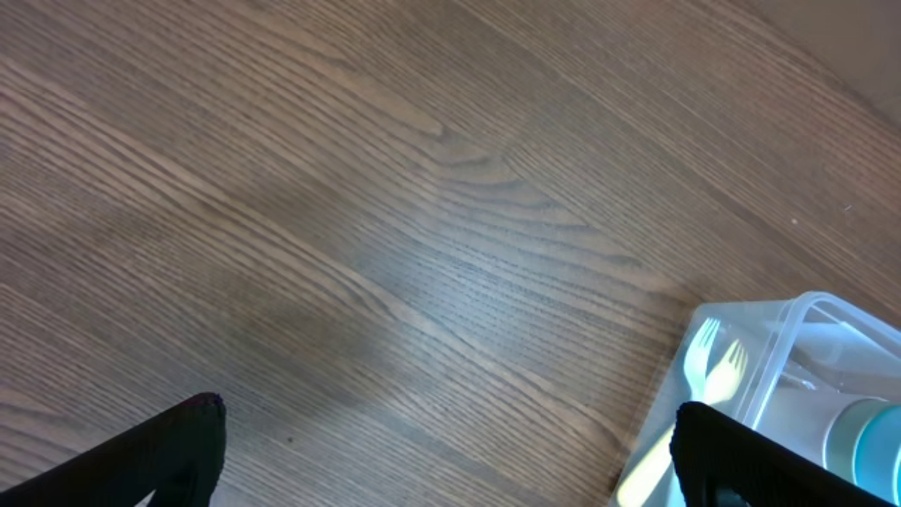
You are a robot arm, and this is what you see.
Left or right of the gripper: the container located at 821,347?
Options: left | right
right
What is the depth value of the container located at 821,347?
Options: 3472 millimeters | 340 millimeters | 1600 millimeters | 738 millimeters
340 millimeters
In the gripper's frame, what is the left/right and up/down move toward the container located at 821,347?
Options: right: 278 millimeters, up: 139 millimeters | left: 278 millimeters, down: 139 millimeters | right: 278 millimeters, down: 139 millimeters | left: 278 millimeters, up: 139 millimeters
right: 278 millimeters, down: 139 millimeters
